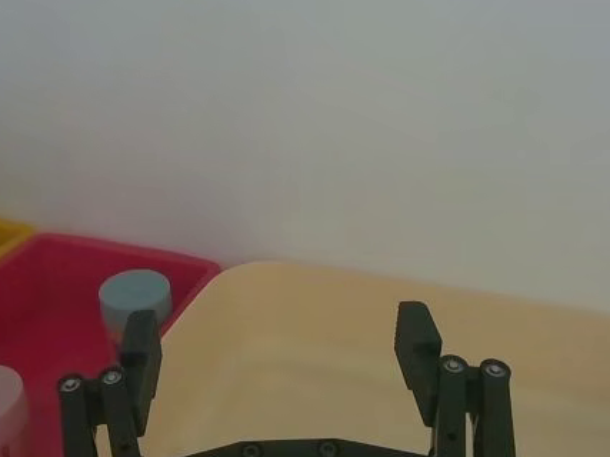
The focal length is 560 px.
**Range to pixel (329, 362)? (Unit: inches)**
17.5in

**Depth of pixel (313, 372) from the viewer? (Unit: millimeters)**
438mm

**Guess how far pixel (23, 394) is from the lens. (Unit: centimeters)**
29.6cm

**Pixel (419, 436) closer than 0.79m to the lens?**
yes

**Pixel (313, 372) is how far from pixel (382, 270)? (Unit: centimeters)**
9.5cm

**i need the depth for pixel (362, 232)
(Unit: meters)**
0.428m

